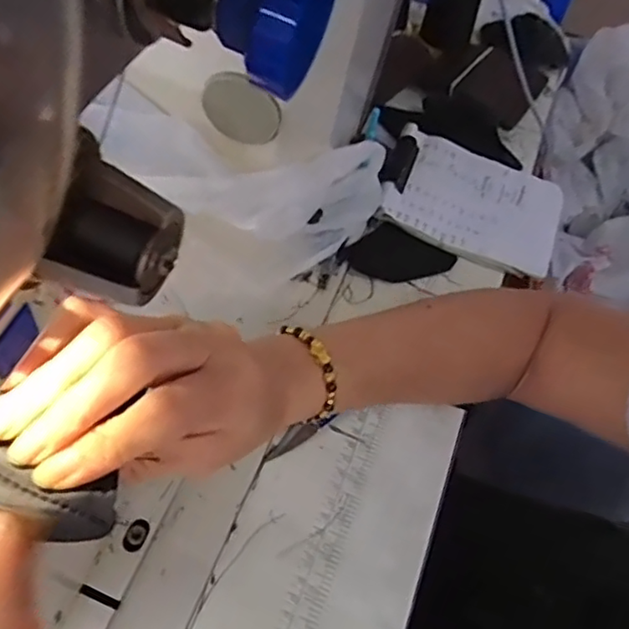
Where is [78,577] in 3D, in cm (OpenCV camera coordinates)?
(-12.8, 14.3, 34.0)

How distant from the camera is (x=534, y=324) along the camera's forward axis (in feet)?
1.248

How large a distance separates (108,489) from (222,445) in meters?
0.050

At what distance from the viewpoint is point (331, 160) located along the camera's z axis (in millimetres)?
409

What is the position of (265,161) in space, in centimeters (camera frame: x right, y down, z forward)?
(-3.1, -9.5, 39.2)

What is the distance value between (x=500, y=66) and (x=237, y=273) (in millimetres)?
307

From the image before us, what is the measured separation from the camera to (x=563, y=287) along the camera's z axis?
827 mm

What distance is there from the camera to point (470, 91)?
556 millimetres

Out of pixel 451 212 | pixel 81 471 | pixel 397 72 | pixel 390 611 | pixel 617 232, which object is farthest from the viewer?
pixel 617 232

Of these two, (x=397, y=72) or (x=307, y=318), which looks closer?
(x=307, y=318)

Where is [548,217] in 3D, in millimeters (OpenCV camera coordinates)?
(189, -78, 506)

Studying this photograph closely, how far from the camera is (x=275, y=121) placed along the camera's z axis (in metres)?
0.363

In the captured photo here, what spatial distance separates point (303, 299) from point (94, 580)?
0.226 m

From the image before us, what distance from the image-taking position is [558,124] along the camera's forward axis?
0.918 meters

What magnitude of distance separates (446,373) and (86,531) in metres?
0.235

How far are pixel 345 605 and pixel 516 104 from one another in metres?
0.434

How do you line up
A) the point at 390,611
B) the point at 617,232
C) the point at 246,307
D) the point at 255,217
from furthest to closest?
the point at 617,232, the point at 246,307, the point at 255,217, the point at 390,611

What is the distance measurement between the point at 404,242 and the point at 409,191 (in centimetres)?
4.4

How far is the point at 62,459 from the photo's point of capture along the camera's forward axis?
0.653 ft

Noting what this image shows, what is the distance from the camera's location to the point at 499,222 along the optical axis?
502 mm

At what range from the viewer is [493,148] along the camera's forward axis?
54.1 centimetres

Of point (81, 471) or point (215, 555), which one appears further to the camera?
point (215, 555)

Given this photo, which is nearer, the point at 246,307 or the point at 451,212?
the point at 246,307
